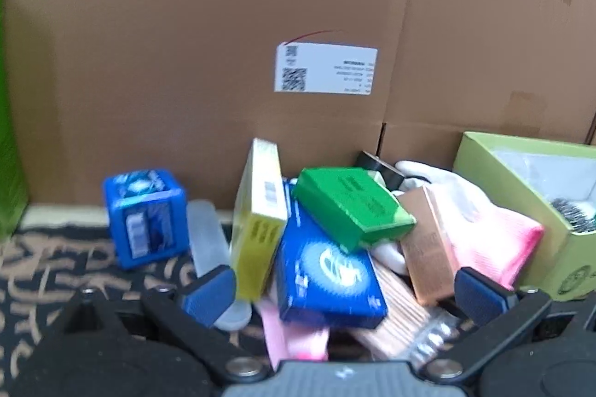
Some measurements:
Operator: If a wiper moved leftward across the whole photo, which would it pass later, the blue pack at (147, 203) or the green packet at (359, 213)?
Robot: the blue pack
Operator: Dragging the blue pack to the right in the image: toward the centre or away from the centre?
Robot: toward the centre
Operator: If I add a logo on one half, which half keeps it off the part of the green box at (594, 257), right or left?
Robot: left
